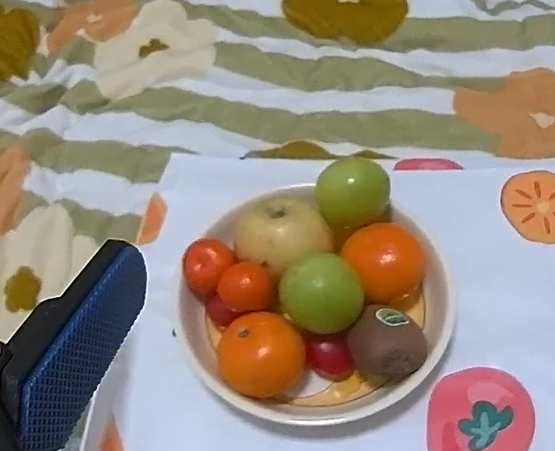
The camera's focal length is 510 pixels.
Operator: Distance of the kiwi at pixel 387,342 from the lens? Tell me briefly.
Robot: About 30.6 cm from the camera.
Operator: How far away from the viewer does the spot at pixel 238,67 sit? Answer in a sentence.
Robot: The camera is 85.7 cm from the spot at pixel 238,67.
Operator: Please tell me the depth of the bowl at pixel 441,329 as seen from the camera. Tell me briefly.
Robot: Depth: 32.8 cm.
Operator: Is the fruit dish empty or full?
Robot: The dish is full of fruit.
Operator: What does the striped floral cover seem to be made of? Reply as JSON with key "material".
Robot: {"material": "fabric"}
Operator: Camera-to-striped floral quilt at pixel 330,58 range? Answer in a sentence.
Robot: It's about 86.8 cm away.
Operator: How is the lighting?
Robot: The scene is evenly lit, with small bright reflections on the fruit.
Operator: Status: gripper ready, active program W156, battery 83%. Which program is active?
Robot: W156
